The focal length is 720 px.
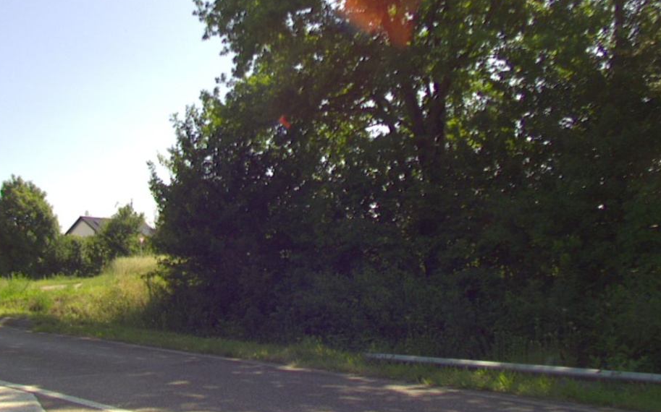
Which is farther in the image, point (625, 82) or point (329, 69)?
point (329, 69)

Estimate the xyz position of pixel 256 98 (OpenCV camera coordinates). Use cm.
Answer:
(-174, -244, 1683)

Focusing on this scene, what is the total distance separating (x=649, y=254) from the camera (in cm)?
1273

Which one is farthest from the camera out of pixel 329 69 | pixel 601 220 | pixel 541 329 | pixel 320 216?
pixel 320 216

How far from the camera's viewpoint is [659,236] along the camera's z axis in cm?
1303

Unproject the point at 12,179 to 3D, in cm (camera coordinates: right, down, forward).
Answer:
(-2750, -233, 5925)

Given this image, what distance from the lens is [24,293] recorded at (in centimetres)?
2101

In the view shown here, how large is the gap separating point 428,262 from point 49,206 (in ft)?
165

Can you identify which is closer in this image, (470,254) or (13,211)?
(470,254)

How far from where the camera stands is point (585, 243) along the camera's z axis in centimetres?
1405

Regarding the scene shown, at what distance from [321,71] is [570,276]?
6.85m

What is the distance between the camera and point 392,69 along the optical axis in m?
14.5

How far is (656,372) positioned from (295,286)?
7.62m

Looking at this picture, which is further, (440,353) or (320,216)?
(320,216)

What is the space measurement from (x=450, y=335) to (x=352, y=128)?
7.63 metres

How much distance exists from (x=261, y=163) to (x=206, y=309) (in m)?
3.86

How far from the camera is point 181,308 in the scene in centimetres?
1795

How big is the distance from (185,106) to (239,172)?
226cm

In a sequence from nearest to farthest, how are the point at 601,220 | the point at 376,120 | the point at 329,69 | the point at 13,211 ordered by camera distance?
the point at 601,220, the point at 329,69, the point at 376,120, the point at 13,211

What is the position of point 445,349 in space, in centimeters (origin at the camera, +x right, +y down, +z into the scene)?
(189, 238, 1279)

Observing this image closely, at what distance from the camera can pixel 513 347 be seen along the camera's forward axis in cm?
1222

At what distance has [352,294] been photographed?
1451 centimetres

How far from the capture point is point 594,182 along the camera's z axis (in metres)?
13.7
